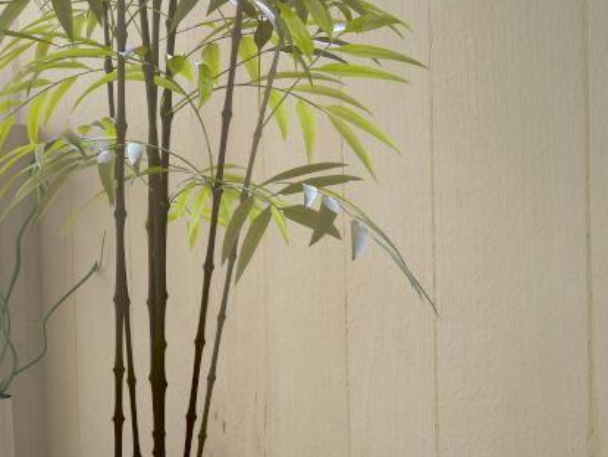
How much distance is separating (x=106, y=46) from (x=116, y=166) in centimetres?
16

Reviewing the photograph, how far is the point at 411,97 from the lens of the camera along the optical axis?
1.89 metres

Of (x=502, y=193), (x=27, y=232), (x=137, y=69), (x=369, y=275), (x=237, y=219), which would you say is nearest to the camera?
(x=237, y=219)

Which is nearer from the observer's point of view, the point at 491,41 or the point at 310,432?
the point at 491,41

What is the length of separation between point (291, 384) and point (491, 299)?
1.43 feet

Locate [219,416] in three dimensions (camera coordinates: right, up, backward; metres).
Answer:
(-0.14, -0.32, -2.23)

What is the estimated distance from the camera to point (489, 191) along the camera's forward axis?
1790mm

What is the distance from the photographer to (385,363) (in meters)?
1.94

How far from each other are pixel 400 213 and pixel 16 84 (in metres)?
0.66

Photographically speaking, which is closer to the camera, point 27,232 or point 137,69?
point 137,69

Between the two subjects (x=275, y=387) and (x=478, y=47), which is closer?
(x=478, y=47)

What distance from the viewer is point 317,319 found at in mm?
2044

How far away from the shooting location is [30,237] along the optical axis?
258 cm

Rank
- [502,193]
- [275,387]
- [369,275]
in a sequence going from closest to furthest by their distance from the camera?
1. [502,193]
2. [369,275]
3. [275,387]

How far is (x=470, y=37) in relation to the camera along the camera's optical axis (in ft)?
5.92

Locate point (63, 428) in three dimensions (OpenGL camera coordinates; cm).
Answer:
(-47, -39, -257)

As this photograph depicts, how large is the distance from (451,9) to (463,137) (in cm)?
18

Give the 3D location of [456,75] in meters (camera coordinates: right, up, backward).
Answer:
(0.21, 0.21, -1.83)

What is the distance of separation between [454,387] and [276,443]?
1.31 ft

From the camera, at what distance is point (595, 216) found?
1.67 meters

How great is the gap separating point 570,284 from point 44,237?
1237mm

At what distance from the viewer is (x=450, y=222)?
184cm

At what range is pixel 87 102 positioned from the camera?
97.0 inches
